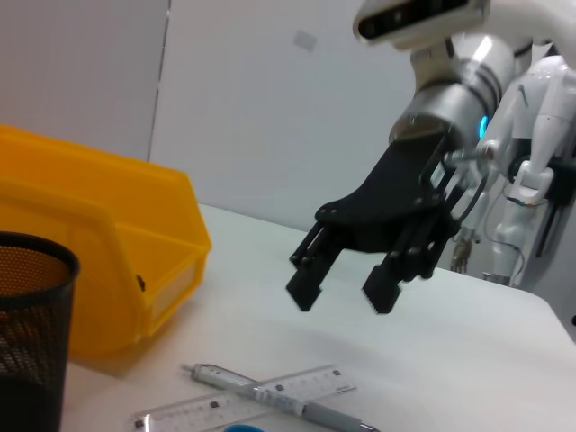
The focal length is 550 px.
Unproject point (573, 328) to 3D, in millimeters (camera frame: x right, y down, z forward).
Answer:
(1036, 394, 1964)

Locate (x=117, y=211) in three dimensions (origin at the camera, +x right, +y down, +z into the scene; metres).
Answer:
(-0.146, -0.006, 0.490)

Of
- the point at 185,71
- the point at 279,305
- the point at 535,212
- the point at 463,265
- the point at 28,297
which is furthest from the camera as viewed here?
the point at 463,265

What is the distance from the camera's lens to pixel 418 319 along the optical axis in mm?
586

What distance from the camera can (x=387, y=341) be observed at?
1.710ft

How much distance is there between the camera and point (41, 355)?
0.919 feet

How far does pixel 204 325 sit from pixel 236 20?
45.7cm

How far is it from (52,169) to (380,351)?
0.336 m

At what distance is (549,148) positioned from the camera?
169.9 cm

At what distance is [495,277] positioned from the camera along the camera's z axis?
5.865 ft

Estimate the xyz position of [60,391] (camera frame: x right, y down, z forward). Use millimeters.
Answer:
(-123, 97, 309)

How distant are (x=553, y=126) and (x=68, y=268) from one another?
1700mm

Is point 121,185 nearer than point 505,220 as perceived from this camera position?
Yes

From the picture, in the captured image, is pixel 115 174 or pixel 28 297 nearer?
pixel 28 297

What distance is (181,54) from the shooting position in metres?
0.780

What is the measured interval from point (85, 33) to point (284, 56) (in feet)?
0.938

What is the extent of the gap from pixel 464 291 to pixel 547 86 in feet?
4.349

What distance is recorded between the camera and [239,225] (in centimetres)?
76.5

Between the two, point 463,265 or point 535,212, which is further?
point 463,265

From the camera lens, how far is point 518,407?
1.506 feet

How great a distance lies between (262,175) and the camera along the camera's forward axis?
2.641 ft

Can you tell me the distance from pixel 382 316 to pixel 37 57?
2.019 feet

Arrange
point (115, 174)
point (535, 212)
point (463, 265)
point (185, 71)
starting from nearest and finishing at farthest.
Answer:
point (115, 174) → point (185, 71) → point (535, 212) → point (463, 265)
